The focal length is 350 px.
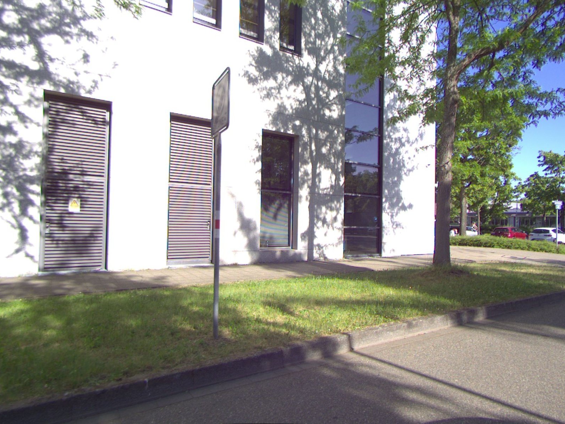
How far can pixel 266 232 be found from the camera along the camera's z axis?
34440 millimetres

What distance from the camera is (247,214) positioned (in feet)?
36.0

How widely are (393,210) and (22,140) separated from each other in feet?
42.3

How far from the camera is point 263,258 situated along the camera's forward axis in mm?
11259

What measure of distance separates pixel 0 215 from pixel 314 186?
9.06m

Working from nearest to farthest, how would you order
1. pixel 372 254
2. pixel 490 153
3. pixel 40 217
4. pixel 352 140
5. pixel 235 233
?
pixel 40 217 → pixel 235 233 → pixel 372 254 → pixel 352 140 → pixel 490 153

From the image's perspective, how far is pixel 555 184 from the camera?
122ft

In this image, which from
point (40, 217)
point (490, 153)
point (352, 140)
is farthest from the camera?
point (490, 153)

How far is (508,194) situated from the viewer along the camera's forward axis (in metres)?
44.0

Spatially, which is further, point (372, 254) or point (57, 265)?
point (372, 254)

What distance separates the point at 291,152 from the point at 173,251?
5.24 m

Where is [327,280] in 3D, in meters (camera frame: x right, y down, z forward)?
(0.99, 1.47, 7.84)

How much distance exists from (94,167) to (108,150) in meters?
0.58

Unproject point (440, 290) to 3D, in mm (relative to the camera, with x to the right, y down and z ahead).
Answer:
(3062, 1479, 6945)

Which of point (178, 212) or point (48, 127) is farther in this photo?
point (178, 212)

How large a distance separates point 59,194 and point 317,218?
8075mm

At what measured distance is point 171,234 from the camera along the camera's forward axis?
990 cm

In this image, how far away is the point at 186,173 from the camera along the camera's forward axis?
10.1m

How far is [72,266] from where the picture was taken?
8.49m

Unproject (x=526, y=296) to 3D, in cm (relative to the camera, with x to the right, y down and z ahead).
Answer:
(469, 158, 696)

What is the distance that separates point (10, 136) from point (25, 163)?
648 mm

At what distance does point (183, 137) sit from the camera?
10097 mm

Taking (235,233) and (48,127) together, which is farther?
(235,233)
